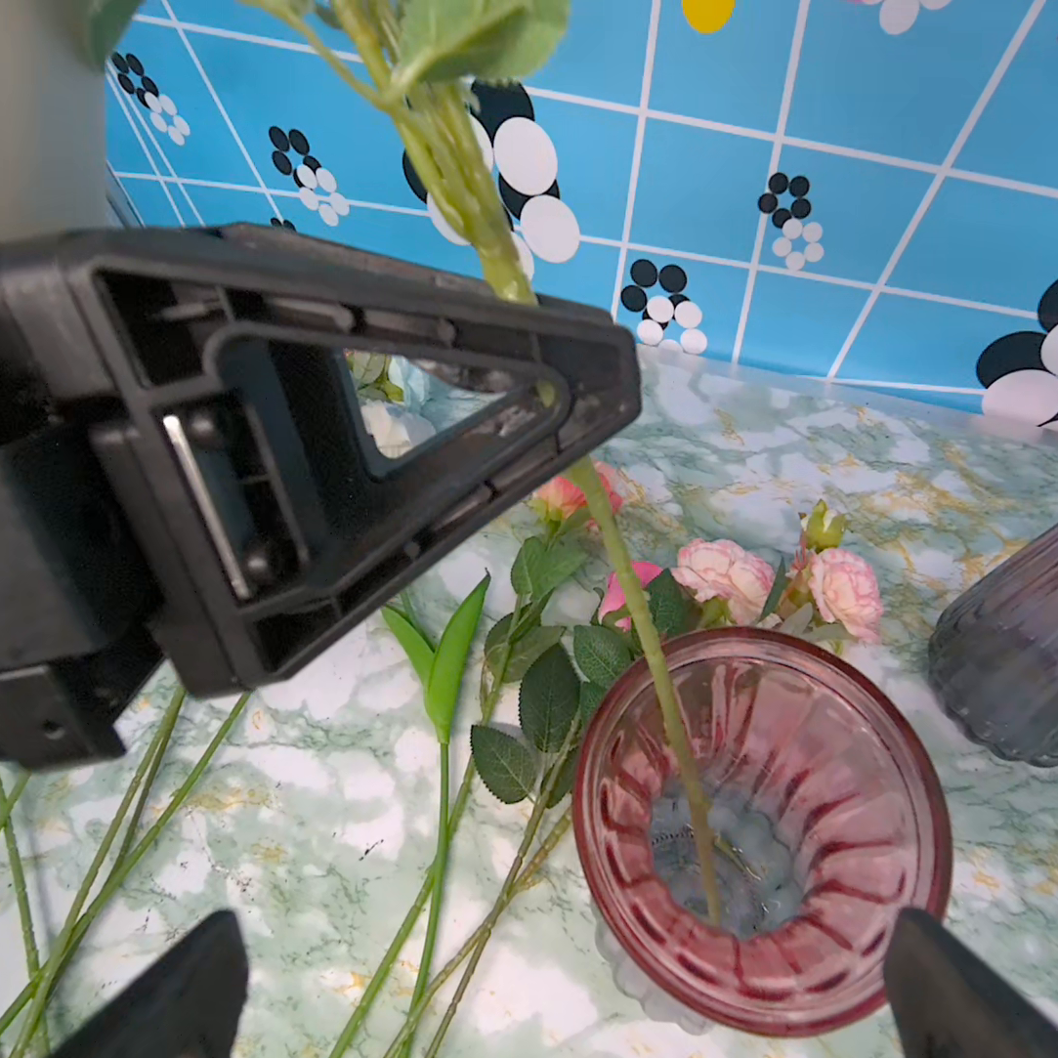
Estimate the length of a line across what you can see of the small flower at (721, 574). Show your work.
Physical size ≈ 5.8 cm
Edge pixels: (680, 551), (766, 600)
Size in pixels = √((766 - 680)² + (600 - 551)²) = 99 px
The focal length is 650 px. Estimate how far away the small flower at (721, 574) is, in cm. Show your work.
Distance = focal length · physical size / size in pixels = 650 · 5.8 / 99 = 38.1 cm
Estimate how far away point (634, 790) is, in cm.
19.7
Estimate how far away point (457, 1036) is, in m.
0.332
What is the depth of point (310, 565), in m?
0.113
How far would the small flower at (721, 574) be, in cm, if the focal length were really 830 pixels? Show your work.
Distance = focal length · physical size / size in pixels = 830 · 5.8 / 99 = 48.6 cm
